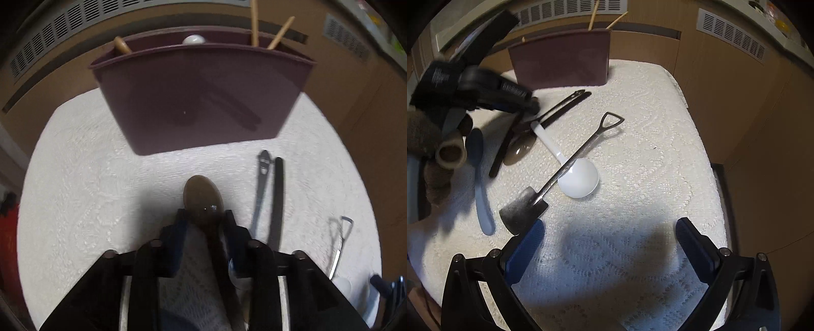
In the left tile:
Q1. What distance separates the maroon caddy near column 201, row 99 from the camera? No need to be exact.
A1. approx. 11 cm

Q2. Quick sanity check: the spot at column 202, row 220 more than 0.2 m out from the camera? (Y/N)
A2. N

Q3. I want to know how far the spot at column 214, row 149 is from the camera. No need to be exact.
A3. approx. 16 cm

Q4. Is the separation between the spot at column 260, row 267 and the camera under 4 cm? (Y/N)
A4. N

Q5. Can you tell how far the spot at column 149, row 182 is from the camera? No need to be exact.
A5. approx. 14 cm

